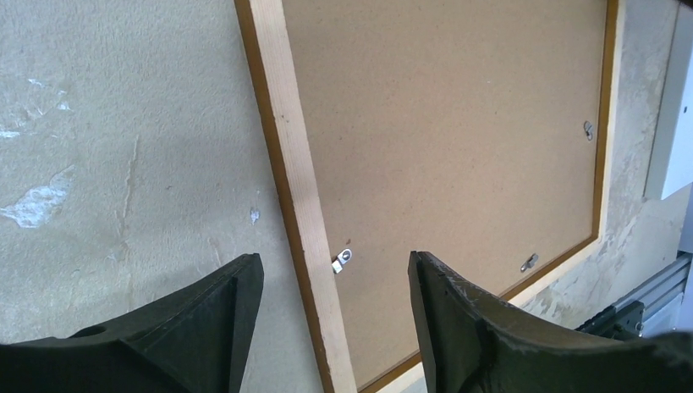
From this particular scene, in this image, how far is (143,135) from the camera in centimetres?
15.8

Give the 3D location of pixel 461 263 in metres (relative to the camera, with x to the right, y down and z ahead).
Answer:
(0.088, 0.051, 0.274)

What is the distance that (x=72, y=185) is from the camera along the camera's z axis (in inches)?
5.87

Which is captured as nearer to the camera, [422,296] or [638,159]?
[422,296]

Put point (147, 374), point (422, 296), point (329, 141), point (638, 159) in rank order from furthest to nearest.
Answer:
point (638, 159) > point (329, 141) > point (422, 296) > point (147, 374)

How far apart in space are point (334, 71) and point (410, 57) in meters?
0.052

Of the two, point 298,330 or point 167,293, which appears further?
point 298,330

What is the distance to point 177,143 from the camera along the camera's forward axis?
166 mm

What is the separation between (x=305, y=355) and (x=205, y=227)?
0.106 metres

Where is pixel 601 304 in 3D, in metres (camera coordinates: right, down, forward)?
(0.336, 0.142, 0.466)

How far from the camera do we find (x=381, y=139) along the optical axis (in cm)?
21.2

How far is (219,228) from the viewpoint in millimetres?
184

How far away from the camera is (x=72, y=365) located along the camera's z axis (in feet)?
0.162

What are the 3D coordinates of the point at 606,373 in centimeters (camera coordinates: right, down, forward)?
(3.1, 2.1, 4.2)

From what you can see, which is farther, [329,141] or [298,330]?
[298,330]

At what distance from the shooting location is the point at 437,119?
23.2 centimetres

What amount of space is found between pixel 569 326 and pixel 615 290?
11.6 cm

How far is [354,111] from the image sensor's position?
0.199 meters

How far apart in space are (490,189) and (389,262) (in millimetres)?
103

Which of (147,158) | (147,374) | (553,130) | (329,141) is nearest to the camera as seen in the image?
(147,374)

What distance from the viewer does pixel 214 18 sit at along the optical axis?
16.3cm

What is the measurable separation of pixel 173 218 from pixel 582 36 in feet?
1.117

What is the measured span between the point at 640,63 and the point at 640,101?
44 mm
